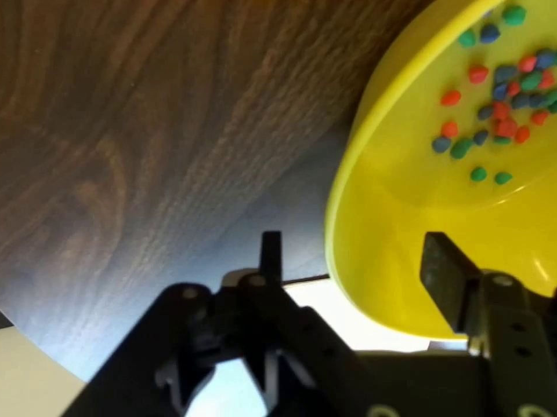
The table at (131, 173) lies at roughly 0.189 metres from the camera.
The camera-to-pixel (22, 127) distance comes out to 0.167 metres.
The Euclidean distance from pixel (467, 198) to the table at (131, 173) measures 0.168 metres.
